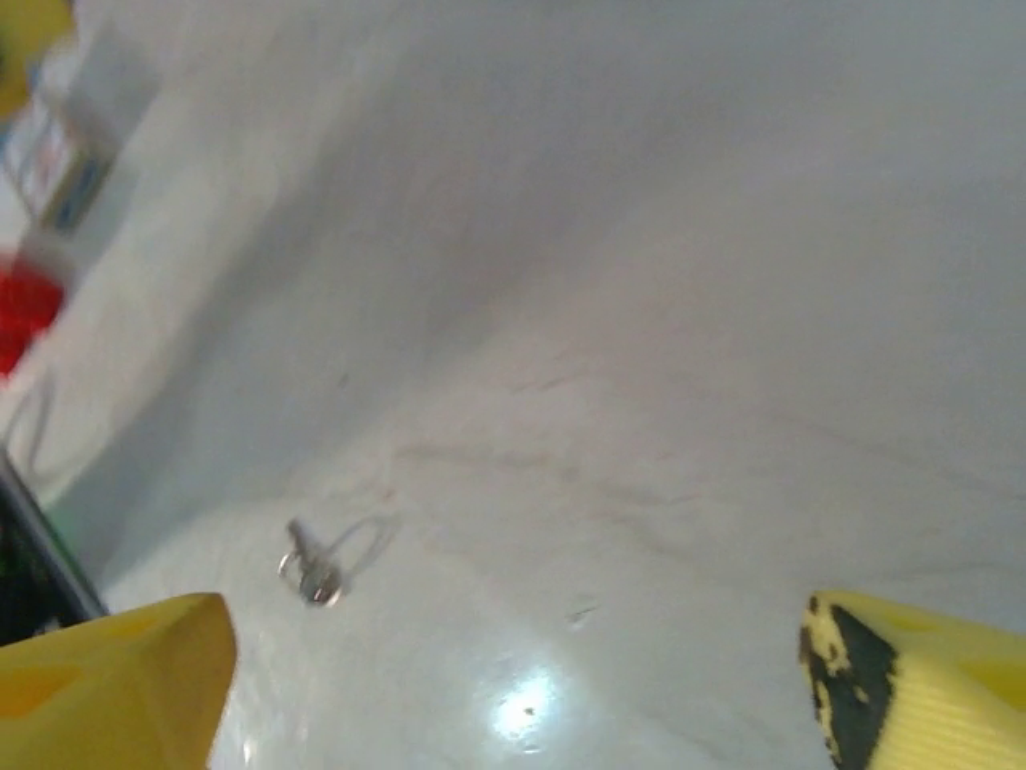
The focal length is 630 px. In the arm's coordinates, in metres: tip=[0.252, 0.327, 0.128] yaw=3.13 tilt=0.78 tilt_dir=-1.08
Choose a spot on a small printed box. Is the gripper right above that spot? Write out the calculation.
Small printed box: pixel (58, 167)
Where the gripper would land: (677, 567)
Gap right in the image ≈ -0.346 m
Gap up in the image ≈ 0.223 m
Image right, in the arm's axes = (cos(yaw), sin(yaw)) = (cos(3.13), sin(3.13)) = (-1.000, 0.012)
Image up, in the arm's axes = (-sin(yaw), cos(yaw)) = (-0.012, -1.000)
Move = gap right × image right + gap up × image up = -0.346 × (-1.000, 0.012) + 0.223 × (-0.012, -1.000) = (0.343, -0.227) m
Goal = tip + move = (0.252, 0.327) + (0.343, -0.227) = (0.595, 0.100) m
Distance to move = √(0.343² + (-0.227)²) = 0.411 m
Lined up (within 0.02 m)? 0.411 ≥ 0.02, so no
